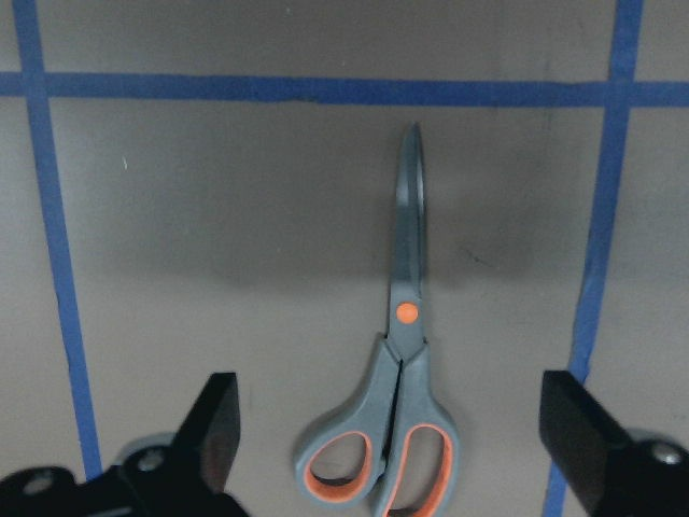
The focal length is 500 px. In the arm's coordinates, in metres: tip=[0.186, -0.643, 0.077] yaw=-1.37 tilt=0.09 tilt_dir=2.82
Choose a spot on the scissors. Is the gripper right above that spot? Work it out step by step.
Scissors: at (393, 406)
Going straight down, the gripper lands at: (389, 295)
Gap right in the image ≈ 0.002 m
Gap up in the image ≈ -0.056 m
Image right, in the arm's axes = (cos(yaw), sin(yaw)) = (cos(-1.37), sin(-1.37)) = (0.199, -0.980)
Image up, in the arm's axes = (-sin(yaw), cos(yaw)) = (0.980, 0.199)
Move = gap right · image right + gap up · image up = 0.002 · (0.199, -0.980) + (-0.056) · (0.980, 0.199) = (-0.054, -0.013) m
Target = tip + move = (0.186, -0.643) + (-0.054, -0.013) = (0.132, -0.656) m
Length of the move = √((-0.054)² + (-0.013)²) = 0.056 m
Lined up (within 0.02 m)? 0.056 ≥ 0.02, so no
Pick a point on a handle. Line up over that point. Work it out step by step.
Handle: at (364, 417)
Going straight down, the gripper lands at: (389, 295)
Gap right in the image ≈ -0.012 m
Gap up in the image ≈ -0.059 m
Image right, in the arm's axes = (cos(yaw), sin(yaw)) = (cos(-1.37), sin(-1.37)) = (0.199, -0.980)
Image up, in the arm's axes = (-sin(yaw), cos(yaw)) = (0.980, 0.199)
Move = gap right · image right + gap up · image up = -0.012 · (0.199, -0.980) + (-0.059) · (0.980, 0.199) = (-0.060, 0.000) m
Target = tip + move = (0.186, -0.643) + (-0.060, 0.000) = (0.126, -0.643) m
Length of the move = √((-0.060)² + 0.000²) = 0.060 m
Lined up to begin with (within 0.02 m)? 0.060 ≥ 0.02, so no
